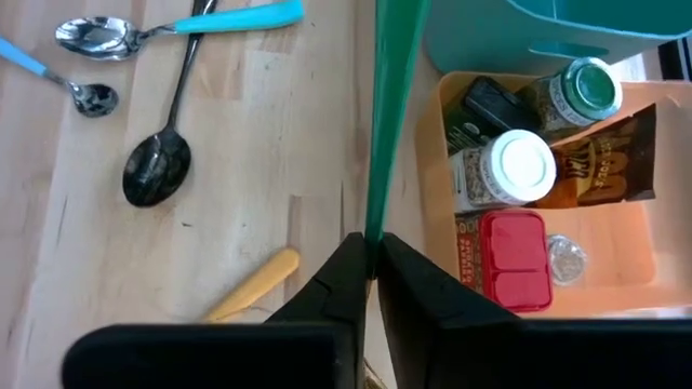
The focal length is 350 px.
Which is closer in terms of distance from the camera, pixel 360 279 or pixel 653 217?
pixel 360 279

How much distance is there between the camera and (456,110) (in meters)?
0.26

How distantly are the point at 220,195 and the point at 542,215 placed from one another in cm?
29.0

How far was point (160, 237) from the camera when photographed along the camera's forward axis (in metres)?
0.27

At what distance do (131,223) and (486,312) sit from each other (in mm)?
277

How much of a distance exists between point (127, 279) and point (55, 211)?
0.07 meters

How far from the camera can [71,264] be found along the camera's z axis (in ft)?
0.83

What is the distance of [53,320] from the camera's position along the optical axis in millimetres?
245

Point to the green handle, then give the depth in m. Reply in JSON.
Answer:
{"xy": [376, 220], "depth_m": 0.096}

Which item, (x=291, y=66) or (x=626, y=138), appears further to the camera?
(x=291, y=66)

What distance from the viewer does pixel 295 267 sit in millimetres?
277

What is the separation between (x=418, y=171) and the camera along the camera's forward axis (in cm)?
31.2

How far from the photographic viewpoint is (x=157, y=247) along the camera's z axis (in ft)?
0.87

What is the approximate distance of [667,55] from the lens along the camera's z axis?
0.39 metres

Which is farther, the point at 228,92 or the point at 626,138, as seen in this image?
the point at 228,92

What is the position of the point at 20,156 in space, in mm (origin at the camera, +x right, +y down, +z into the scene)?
(-242, -27, 261)

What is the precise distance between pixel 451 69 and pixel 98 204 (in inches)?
12.36

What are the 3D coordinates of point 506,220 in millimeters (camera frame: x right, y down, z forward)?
(107, 19, 230)
